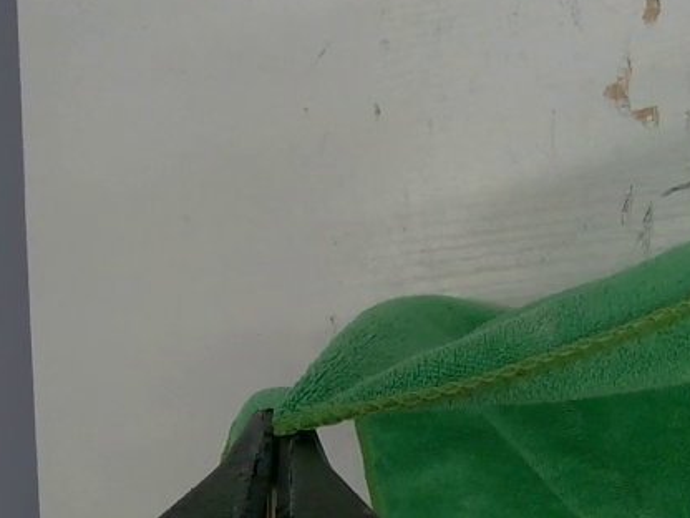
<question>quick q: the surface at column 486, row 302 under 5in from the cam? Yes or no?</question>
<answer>No.</answer>
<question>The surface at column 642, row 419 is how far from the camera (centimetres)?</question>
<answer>Relative to the camera, the surface at column 642, row 419 sits at a depth of 23.0cm.</answer>
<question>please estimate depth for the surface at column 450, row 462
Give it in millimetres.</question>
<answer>The range from the camera to the surface at column 450, row 462 is 250mm.</answer>
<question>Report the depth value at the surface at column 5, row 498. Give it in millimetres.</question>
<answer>The distance between the lens and the surface at column 5, row 498 is 342mm.</answer>
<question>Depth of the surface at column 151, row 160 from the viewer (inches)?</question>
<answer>Seen from the camera, the surface at column 151, row 160 lies at a depth of 12.5in.</answer>
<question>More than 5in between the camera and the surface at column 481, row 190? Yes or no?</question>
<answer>Yes.</answer>
